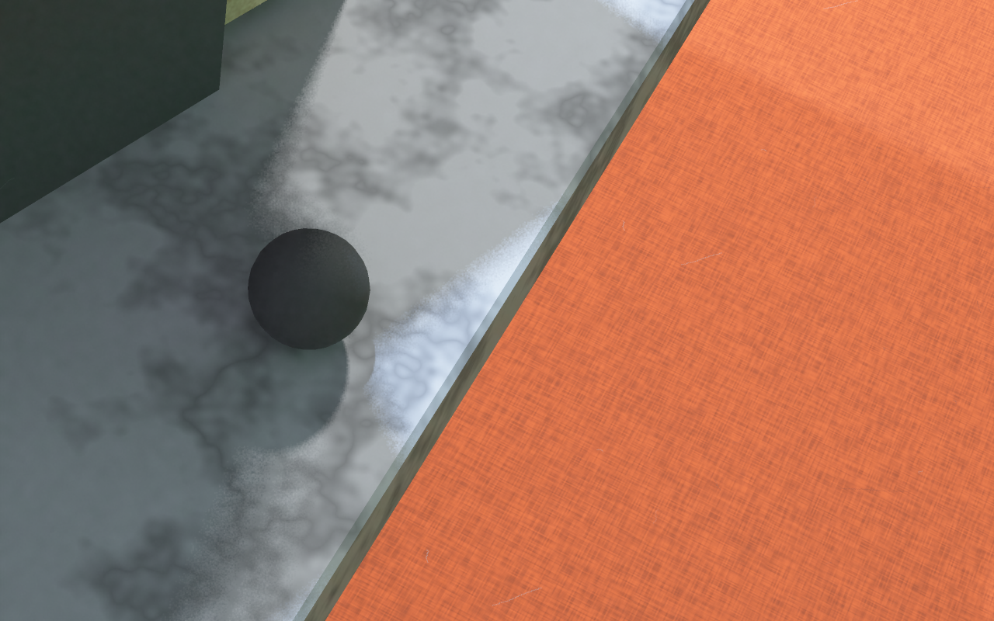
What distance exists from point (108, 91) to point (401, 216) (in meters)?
0.087

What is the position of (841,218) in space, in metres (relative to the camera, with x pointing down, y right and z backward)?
(-0.070, 0.261, -1.458)

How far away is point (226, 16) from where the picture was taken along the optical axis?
1.829ft

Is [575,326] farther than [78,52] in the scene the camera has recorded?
Yes

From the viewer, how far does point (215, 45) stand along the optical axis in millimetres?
537

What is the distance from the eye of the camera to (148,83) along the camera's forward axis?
523 millimetres

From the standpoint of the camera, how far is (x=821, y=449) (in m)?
1.321

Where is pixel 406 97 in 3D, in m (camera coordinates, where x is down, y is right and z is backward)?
(-0.063, -0.027, -0.565)

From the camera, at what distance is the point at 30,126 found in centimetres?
49.3

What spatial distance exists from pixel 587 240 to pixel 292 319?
3.040 feet

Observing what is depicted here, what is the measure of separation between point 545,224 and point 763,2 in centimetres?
109.2

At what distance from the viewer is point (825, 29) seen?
5.200 feet

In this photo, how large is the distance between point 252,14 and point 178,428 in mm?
151

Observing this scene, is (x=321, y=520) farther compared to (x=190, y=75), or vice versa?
(x=190, y=75)

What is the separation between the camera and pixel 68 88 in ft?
1.626

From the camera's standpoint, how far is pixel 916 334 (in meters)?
1.400

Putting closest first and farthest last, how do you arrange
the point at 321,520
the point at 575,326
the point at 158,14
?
1. the point at 321,520
2. the point at 158,14
3. the point at 575,326

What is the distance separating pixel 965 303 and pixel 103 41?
103.7 centimetres

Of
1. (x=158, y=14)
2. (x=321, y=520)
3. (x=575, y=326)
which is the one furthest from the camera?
(x=575, y=326)

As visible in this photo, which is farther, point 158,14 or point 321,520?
point 158,14

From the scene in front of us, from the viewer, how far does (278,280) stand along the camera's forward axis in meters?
0.482

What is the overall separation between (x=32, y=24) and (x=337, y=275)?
0.315 feet

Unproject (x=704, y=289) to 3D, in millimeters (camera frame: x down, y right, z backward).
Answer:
(-15, 150, -1391)
